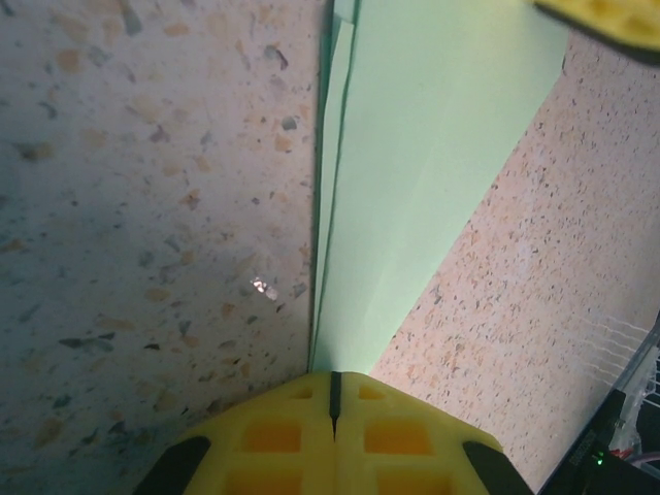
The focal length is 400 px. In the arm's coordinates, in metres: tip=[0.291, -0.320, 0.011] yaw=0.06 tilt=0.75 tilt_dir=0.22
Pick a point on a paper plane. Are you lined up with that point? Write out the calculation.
Paper plane: pixel (414, 185)
Going straight down, the gripper lands at: (326, 387)
Gap right in the image ≈ 0.027 m
Gap up in the image ≈ 0.045 m
Image right, in the arm's axes = (cos(yaw), sin(yaw)) = (cos(0.06), sin(0.06)) = (0.998, 0.060)
Image up, in the arm's axes = (-sin(yaw), cos(yaw)) = (-0.060, 0.998)
Move = gap right × image right + gap up × image up = 0.027 × (0.998, 0.060) + 0.045 × (-0.060, 0.998) = (0.024, 0.047) m
Goal = tip + move = (0.291, -0.320) + (0.024, 0.047) = (0.315, -0.273) m
Length of the move = √(0.024² + 0.047²) = 0.053 m
Lined up (within 0.02 m)? 0.053 ≥ 0.02, so no
